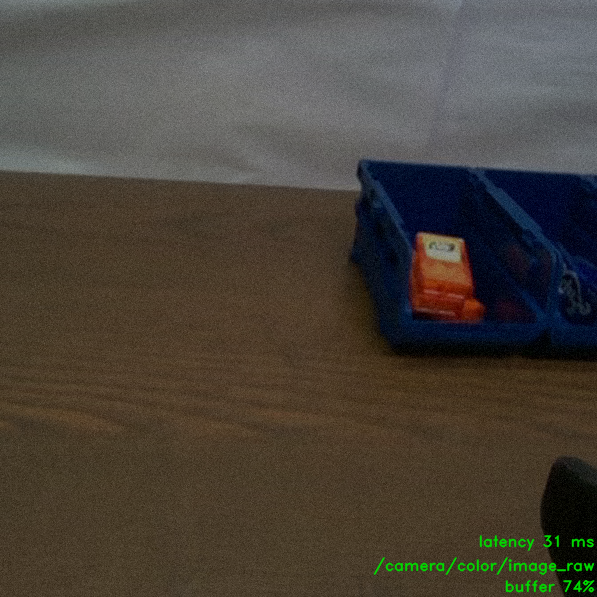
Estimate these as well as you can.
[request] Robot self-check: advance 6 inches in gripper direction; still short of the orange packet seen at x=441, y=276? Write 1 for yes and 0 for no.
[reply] 1
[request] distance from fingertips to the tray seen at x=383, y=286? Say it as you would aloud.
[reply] thirteen inches
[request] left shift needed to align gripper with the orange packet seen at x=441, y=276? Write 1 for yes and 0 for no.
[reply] 0
